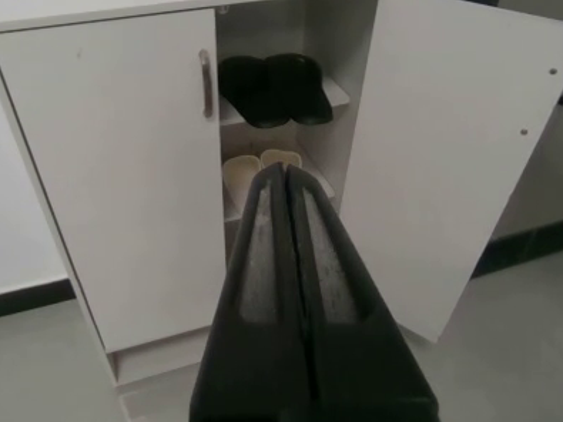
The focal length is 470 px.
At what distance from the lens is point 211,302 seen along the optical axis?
0.742 meters

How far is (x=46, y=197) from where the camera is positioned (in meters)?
0.489

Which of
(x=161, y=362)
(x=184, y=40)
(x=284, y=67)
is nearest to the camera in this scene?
(x=184, y=40)

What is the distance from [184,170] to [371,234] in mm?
320

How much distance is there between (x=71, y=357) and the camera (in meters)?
0.854

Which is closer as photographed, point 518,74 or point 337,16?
point 518,74

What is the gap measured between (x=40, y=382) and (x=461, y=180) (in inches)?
30.24

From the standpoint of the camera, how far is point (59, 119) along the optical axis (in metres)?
0.440

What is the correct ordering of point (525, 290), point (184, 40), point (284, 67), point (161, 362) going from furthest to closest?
point (525, 290), point (161, 362), point (284, 67), point (184, 40)

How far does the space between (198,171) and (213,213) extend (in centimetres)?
7.5

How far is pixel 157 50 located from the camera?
17.27 inches

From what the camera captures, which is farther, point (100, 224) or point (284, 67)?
point (284, 67)

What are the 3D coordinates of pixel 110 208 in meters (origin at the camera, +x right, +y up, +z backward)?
(-0.200, 0.002, -0.535)

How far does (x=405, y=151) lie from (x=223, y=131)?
0.337 metres

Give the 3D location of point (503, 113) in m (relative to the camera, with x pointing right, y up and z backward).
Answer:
(0.234, 0.104, -0.516)

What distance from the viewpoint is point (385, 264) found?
29.31 inches

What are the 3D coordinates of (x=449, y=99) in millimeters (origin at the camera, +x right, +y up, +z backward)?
(187, 126, -541)

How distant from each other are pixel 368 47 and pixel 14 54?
393mm

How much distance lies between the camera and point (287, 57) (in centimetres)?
69.5

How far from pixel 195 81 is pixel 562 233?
0.935m

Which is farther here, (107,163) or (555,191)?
(555,191)

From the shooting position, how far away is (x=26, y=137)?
0.437m

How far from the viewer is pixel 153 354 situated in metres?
0.846
